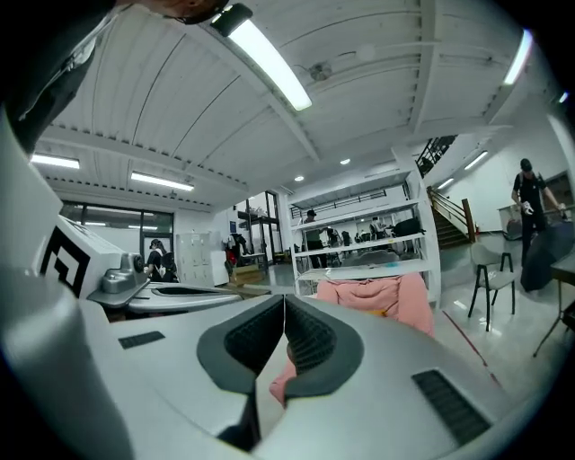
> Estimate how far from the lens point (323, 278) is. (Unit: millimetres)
1826 millimetres.
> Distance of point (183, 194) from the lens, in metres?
3.258 metres.
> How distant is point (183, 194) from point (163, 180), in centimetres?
165.2 centimetres.
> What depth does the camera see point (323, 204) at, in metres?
2.600 metres.
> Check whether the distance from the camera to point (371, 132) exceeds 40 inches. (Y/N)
Y.
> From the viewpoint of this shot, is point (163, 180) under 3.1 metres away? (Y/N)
Y.
